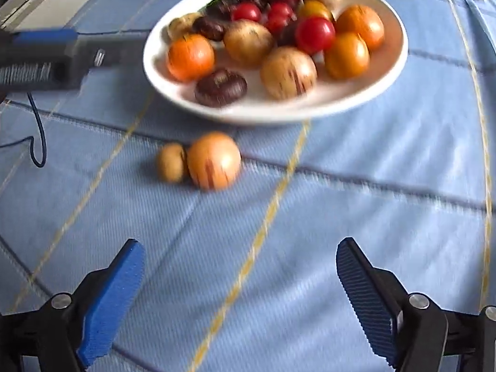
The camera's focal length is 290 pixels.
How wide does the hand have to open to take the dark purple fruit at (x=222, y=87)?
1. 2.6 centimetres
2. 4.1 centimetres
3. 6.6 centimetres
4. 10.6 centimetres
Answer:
2
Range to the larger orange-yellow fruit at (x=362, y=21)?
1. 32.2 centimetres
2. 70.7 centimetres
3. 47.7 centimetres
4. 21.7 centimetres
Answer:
4
